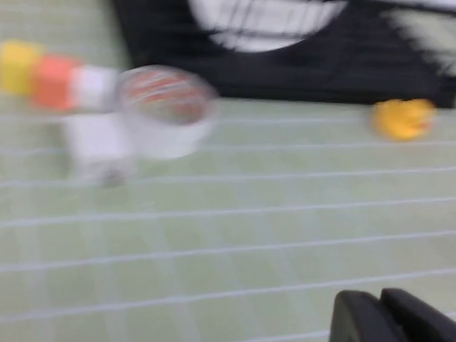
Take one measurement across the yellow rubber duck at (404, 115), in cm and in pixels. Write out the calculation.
True span ≈ 4.2 cm
Endpoints: (404, 101), (404, 140)
Span in the image = 140 - 101 = 39 px
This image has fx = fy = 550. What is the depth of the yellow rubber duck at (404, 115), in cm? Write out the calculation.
Distance = focal length * true span / span in the image = 550 * 4.2 / 39 = 59.2 cm
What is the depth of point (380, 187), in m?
0.542
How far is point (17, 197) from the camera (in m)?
0.431
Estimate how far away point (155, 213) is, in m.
0.451
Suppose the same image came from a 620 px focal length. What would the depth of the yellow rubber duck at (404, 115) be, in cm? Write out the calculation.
Distance = focal length * true span / span in the image = 620 * 4.2 / 39 = 66.8 cm
